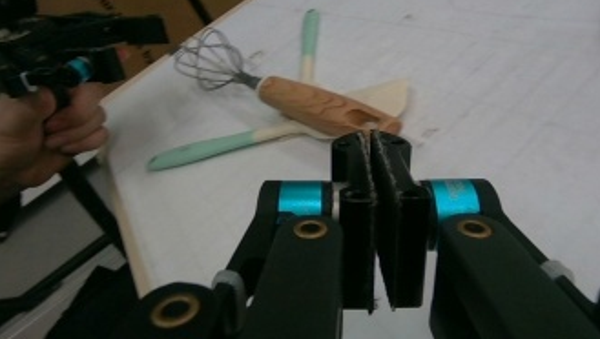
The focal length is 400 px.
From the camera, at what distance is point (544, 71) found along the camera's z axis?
7.75 inches

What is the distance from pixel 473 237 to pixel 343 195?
0.024 meters

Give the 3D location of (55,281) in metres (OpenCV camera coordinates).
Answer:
(-0.819, 0.376, 1.405)

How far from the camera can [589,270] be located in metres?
0.126

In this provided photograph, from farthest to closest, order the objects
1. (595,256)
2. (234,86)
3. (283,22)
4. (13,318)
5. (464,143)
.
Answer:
(13,318), (283,22), (234,86), (464,143), (595,256)

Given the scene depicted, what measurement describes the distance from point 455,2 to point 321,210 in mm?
275

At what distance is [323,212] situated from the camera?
0.081m

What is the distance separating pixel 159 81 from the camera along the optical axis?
1.555ft

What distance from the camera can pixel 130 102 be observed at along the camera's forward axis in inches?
18.53

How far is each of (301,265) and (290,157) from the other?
0.189 meters

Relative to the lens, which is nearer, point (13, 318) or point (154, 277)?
point (154, 277)

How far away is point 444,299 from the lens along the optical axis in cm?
6.9

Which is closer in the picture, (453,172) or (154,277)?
(453,172)

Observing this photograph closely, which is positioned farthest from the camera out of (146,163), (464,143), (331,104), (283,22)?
(283,22)

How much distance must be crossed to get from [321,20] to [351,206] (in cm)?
34.6

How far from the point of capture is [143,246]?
25.4cm

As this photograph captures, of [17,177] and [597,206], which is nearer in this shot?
[597,206]

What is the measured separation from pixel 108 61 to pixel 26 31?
0.098m

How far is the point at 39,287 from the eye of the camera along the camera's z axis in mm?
1393

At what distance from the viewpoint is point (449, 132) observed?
199mm

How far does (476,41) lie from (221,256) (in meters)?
0.203

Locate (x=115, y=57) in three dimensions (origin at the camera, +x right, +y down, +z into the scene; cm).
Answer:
(-12.3, -7.6, 27.0)

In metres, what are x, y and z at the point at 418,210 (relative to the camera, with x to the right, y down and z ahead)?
(0.022, 0.008, 0.073)
